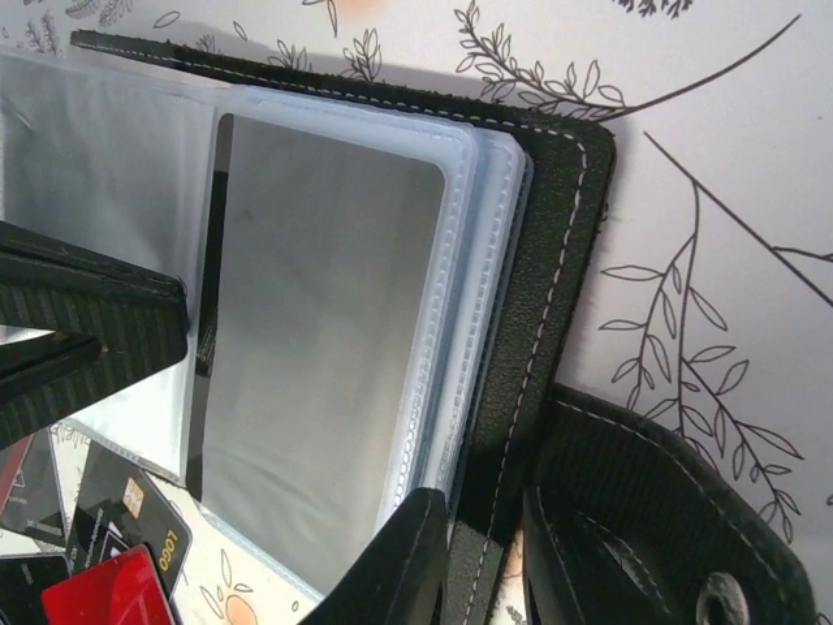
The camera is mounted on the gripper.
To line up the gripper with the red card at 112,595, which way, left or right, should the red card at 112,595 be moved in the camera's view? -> right
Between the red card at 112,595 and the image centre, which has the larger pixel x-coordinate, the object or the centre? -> the centre
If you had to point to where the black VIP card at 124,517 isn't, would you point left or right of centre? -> right
